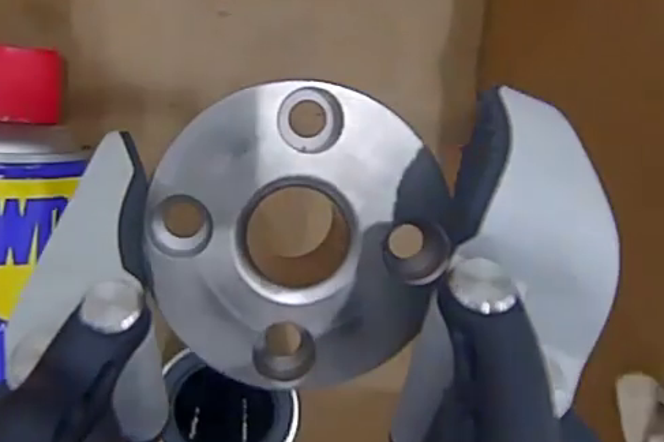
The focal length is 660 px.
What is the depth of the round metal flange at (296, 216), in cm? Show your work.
Physical span ≈ 5.3 cm
Edges: (293, 80), (301, 385)
Span in the image = √((301 − 293)² + (385 − 80)²) = 305 px
Depth = focal length × physical span ÷ span in the image = 660 × 5.3 ÷ 305 = 11.5 cm
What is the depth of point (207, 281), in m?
0.11
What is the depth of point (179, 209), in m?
0.12
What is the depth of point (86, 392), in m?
0.08
